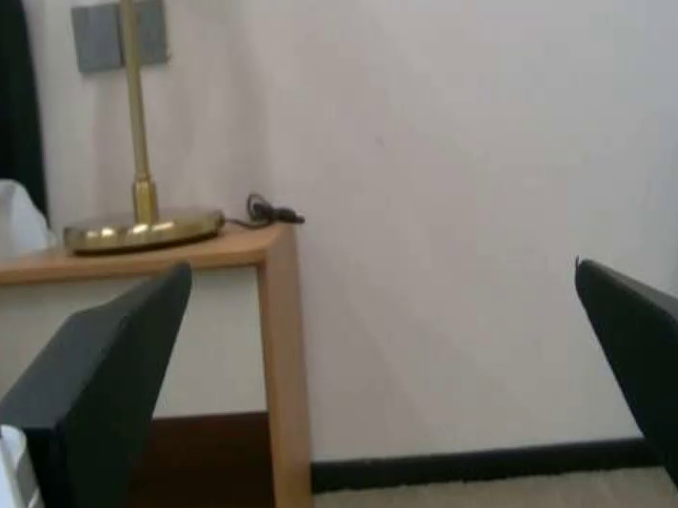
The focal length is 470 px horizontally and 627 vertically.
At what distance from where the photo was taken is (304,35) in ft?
2.87

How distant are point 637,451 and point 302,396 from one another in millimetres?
690

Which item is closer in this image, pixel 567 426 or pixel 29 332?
pixel 29 332

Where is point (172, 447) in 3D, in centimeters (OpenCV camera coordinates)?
(-33.7, 29.6, 94.5)

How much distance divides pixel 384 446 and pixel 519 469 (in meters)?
0.28

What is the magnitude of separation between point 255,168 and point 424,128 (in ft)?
1.07

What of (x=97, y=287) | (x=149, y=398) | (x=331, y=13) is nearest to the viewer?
(x=149, y=398)

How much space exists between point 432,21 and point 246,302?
542 mm

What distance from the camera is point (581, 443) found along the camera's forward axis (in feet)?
3.08

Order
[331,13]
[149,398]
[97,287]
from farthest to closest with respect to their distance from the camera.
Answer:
[331,13]
[97,287]
[149,398]

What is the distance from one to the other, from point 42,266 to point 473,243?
0.71 meters

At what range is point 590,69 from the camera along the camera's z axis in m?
0.86

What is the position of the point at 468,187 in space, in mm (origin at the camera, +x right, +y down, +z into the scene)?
(247, -95, 894)

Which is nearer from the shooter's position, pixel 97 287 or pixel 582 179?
pixel 97 287

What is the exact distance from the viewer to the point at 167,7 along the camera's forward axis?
0.88 meters

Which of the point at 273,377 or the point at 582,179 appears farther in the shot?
the point at 582,179

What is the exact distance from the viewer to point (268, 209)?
858 millimetres

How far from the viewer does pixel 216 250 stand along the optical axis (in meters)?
0.59

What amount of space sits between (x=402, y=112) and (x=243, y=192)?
32.5cm

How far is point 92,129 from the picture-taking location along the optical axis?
0.90 m

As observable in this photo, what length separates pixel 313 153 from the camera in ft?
2.94

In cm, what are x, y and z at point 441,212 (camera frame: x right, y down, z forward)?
(19.7, -6.0, 90.0)

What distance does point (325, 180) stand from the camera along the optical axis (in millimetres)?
902
